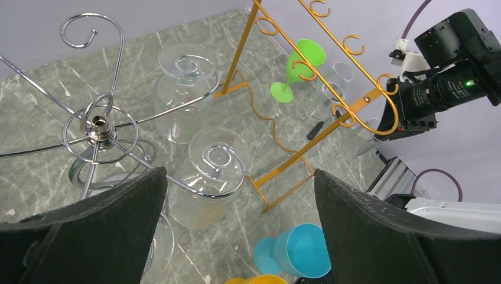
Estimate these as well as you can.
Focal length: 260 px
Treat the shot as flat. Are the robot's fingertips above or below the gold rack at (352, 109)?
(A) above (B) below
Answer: (B)
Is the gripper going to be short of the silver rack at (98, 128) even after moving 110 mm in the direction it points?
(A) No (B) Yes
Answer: (A)
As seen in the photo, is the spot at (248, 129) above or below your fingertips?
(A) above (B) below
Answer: (A)
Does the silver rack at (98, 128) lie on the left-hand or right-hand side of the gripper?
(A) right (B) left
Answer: (B)
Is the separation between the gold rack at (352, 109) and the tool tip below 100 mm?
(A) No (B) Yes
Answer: (A)
